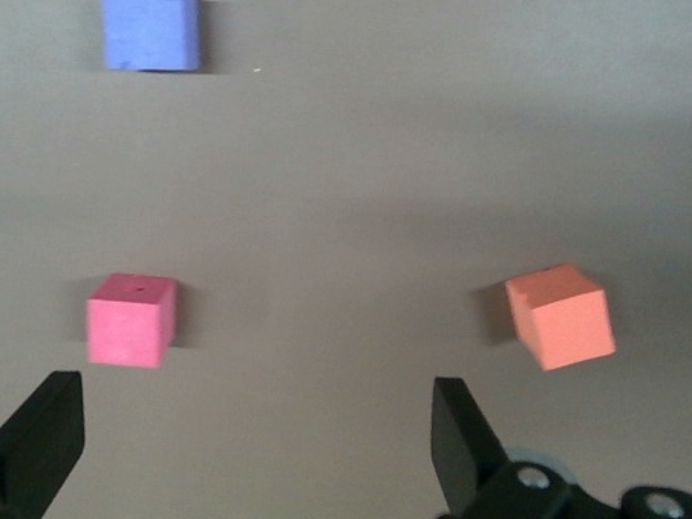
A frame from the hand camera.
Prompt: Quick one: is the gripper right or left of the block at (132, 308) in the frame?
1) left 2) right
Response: 2

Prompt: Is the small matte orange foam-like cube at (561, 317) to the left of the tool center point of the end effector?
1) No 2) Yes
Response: 1

